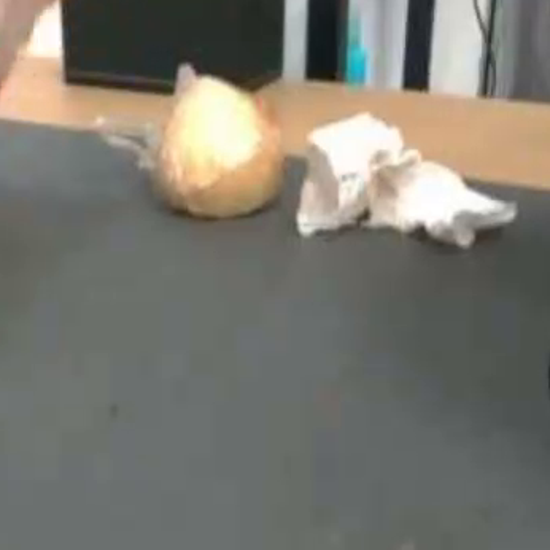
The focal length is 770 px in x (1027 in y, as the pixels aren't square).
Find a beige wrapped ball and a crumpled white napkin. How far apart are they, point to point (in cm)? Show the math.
Beige wrapped ball: at (213, 151), depth ~ 45.7 cm
Crumpled white napkin: at (395, 185), depth ~ 43.8 cm
Gap across the image ~ 10.4 cm
Depth gap = 45.7 - 43.8 = 1.9 cm
Straight-line distance = sqrt(gap across the image**2 + depth gap**2) = sqrt(10.4**2 + 1.9**2) = 10.6 cm
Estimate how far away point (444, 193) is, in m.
0.440
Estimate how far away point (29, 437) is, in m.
0.295
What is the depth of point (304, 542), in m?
0.247
